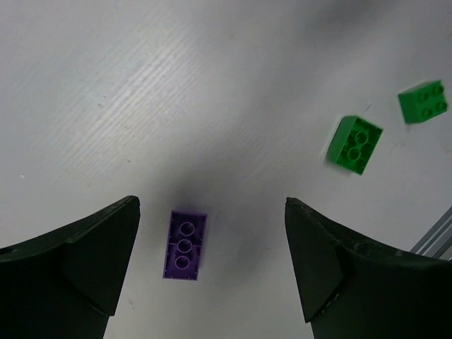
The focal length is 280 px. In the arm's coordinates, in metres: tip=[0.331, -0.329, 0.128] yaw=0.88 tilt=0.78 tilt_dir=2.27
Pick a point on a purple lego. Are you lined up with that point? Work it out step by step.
Purple lego: pixel (186, 234)
Where the gripper would land, going straight down: (195, 176)
Offset right in the image: about -0.010 m
Offset up in the image: about -0.049 m
Image right, in the arm's axes = (cos(yaw), sin(yaw)) = (cos(0.88), sin(0.88)) = (0.637, 0.771)
Image up, in the arm's axes = (-sin(yaw), cos(yaw)) = (-0.771, 0.637)
Move = offset right * image right + offset up * image up = -0.010 * (0.637, 0.771) + (-0.049) * (-0.771, 0.637) = (0.031, -0.039) m
New position = tip + move = (0.331, -0.329) + (0.031, -0.039) = (0.362, -0.368) m
Distance to move = sqrt(0.031^2 + (-0.039)^2) = 0.050 m
Lined up (within 0.02 m)? 0.050 >= 0.02, so no
